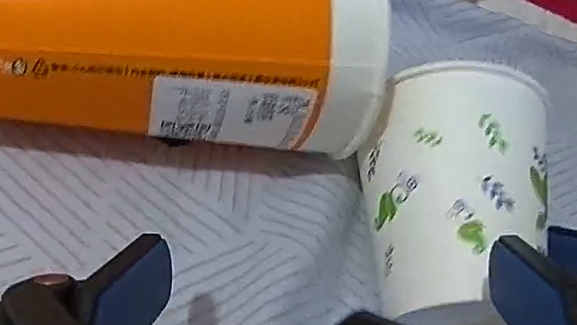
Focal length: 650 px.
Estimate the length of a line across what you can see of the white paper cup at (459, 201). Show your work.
True size ≈ 5.9 cm
Endpoints: (365, 203), (547, 201)
Size in the image = sqrt((547 - 365)^2 + (203 - 201)^2) = 182 px
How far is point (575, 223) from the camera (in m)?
0.274
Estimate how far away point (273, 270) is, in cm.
19.9
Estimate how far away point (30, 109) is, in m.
0.176
